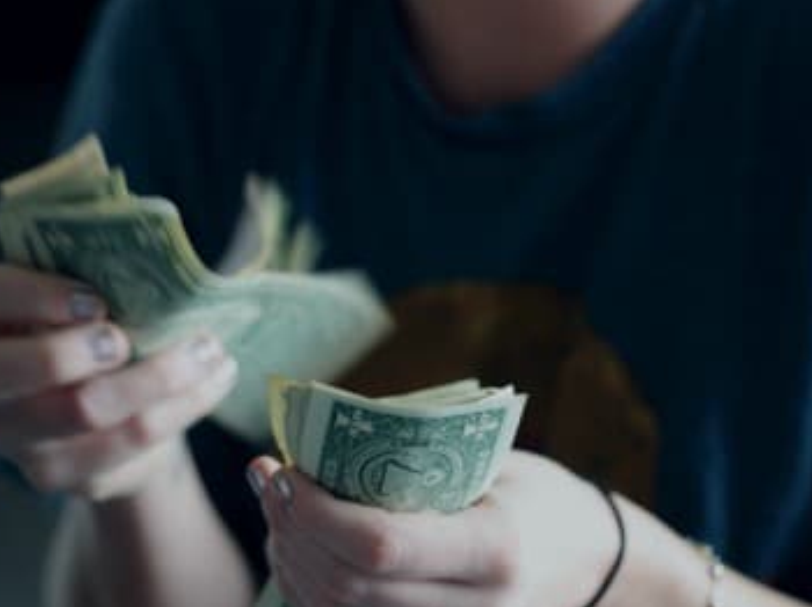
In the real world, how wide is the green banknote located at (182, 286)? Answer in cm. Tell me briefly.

Something like 6.4 cm.

